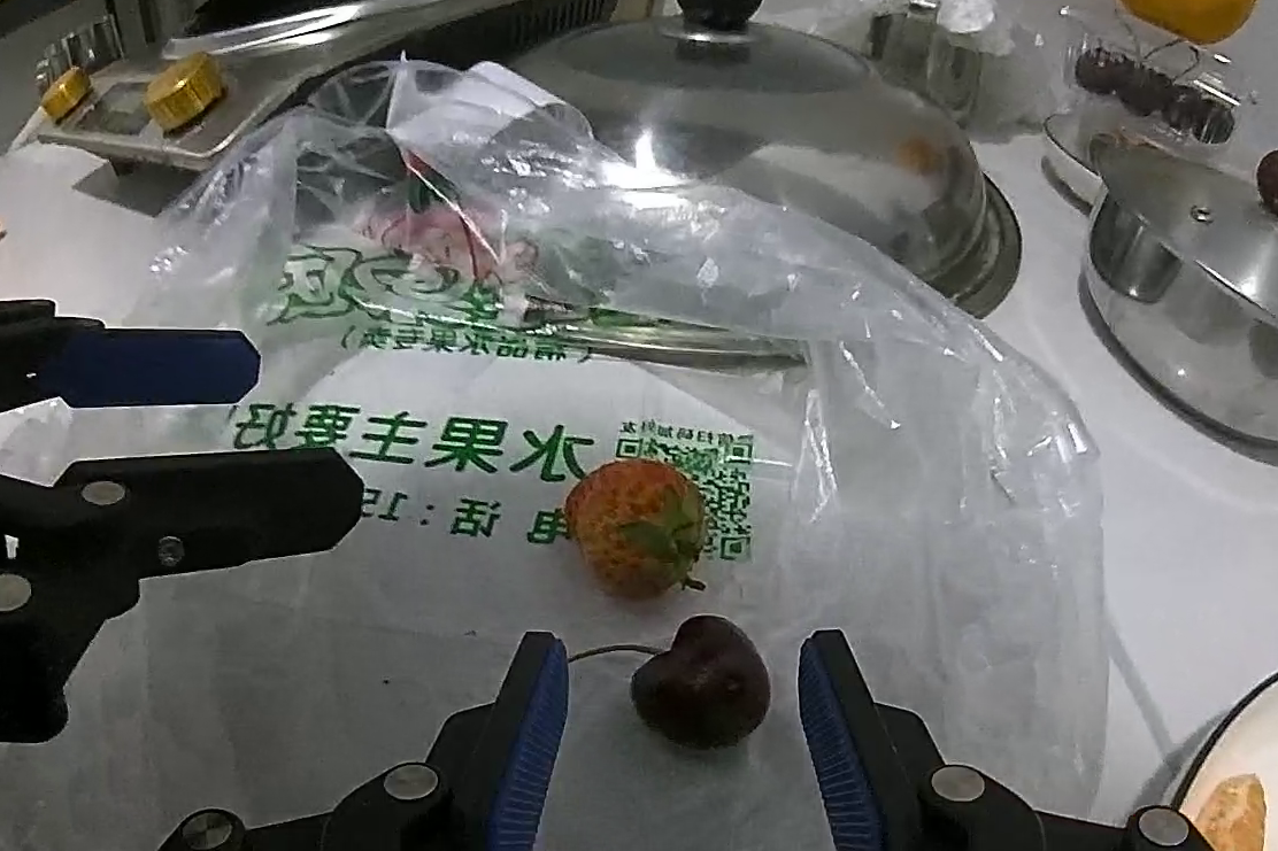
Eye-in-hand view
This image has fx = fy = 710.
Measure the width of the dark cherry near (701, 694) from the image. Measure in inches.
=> 1.0 in
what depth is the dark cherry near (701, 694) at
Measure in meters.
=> 0.135 m
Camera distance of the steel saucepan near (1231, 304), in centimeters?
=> 19.0 cm
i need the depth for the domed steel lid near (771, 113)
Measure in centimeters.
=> 26.0 cm
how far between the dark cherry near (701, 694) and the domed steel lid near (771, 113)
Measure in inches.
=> 8.9 in
